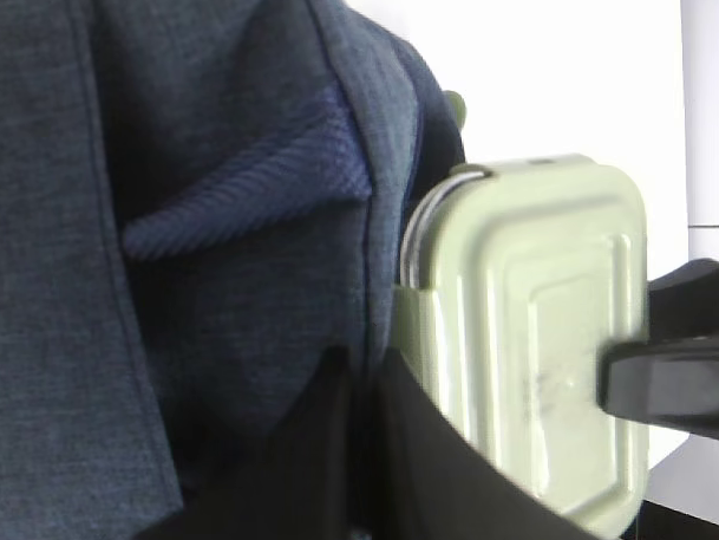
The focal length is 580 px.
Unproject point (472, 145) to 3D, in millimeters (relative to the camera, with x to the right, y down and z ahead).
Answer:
(87, -96, 446)

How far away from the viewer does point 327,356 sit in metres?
0.11

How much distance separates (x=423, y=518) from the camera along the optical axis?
6.3 centimetres

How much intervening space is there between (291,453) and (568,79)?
1.800ft

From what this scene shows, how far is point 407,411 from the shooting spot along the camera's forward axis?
92mm

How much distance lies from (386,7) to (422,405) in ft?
1.18

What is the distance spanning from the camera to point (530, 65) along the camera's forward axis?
0.50 meters

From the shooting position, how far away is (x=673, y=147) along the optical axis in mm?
705

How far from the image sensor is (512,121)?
0.48m

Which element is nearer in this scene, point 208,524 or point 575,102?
point 208,524

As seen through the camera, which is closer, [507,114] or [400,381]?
[400,381]

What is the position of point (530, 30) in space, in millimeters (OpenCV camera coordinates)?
(149, -208, 503)

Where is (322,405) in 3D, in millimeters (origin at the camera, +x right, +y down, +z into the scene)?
(-6, 21, 92)

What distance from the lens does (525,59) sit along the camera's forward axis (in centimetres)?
49.6

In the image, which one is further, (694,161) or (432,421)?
(694,161)

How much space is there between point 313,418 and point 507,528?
0.117 feet

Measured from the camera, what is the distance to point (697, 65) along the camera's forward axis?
75.8 cm

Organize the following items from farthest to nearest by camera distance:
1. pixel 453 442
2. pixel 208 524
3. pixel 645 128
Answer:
pixel 645 128, pixel 453 442, pixel 208 524

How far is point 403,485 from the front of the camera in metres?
0.07

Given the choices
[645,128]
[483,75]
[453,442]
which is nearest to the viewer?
[453,442]

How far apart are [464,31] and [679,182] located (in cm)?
42.3

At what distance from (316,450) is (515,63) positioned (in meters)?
0.47
